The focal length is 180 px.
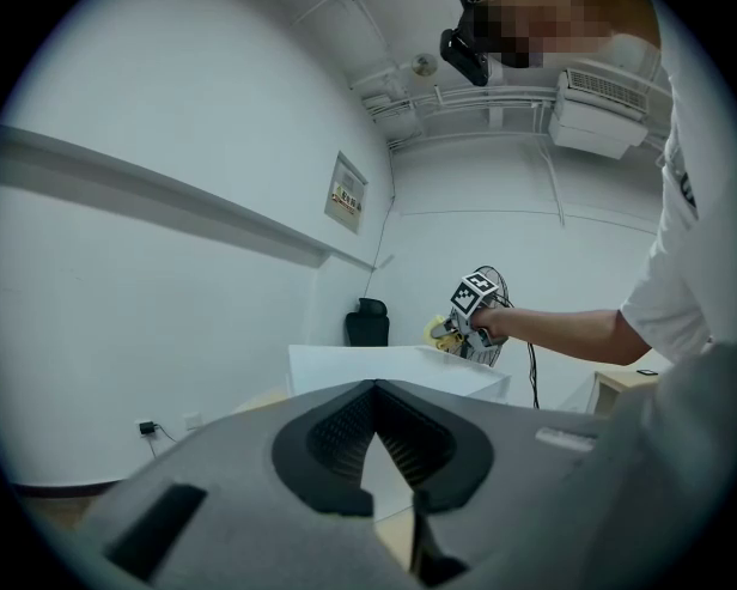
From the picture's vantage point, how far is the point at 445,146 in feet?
5.388

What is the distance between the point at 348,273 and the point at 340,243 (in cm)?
29.7

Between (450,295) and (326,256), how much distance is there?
113.5 centimetres

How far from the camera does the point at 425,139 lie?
1636mm

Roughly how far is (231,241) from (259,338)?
0.581 m

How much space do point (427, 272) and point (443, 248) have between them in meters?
0.277

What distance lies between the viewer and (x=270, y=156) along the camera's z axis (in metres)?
0.750

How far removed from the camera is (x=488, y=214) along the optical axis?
1446 mm

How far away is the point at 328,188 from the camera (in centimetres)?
114.6

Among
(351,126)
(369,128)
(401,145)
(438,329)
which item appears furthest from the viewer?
(401,145)

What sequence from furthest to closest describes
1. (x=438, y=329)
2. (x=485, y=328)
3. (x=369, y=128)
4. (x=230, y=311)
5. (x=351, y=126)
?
1. (x=369, y=128)
2. (x=351, y=126)
3. (x=230, y=311)
4. (x=438, y=329)
5. (x=485, y=328)

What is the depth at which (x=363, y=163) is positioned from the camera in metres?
1.442

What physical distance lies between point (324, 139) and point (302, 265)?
923mm

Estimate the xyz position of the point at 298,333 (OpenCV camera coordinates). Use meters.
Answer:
(-0.511, 0.280, 1.262)

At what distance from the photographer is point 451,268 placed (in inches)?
62.46

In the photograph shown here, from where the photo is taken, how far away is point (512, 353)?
1230mm

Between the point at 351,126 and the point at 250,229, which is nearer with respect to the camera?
the point at 250,229

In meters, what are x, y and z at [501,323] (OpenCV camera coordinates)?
(0.283, 0.061, 0.331)

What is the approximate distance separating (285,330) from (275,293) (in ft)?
0.872

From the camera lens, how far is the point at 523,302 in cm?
126.9

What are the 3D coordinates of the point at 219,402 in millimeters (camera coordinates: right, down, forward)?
(-835, 605, 759)

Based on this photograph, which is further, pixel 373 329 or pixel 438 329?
pixel 373 329

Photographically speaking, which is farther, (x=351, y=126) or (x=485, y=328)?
(x=351, y=126)
